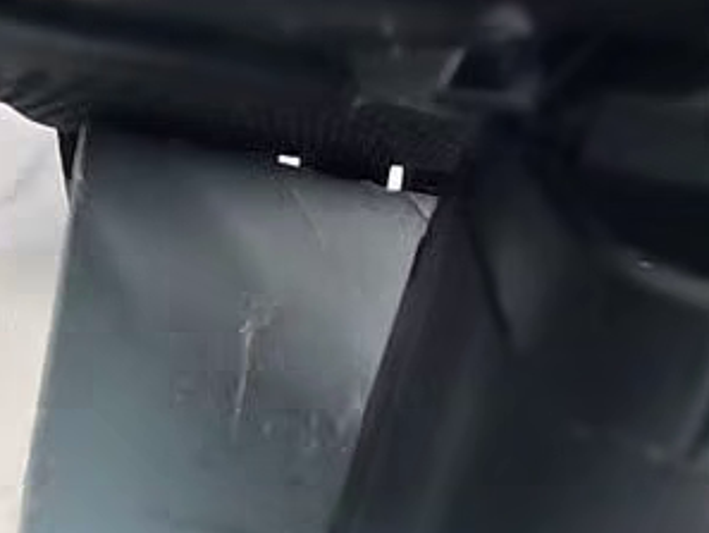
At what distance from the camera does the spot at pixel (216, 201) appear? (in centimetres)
10.0 cm
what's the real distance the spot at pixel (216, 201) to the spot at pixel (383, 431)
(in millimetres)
43 mm
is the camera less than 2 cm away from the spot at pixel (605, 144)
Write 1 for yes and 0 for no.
0
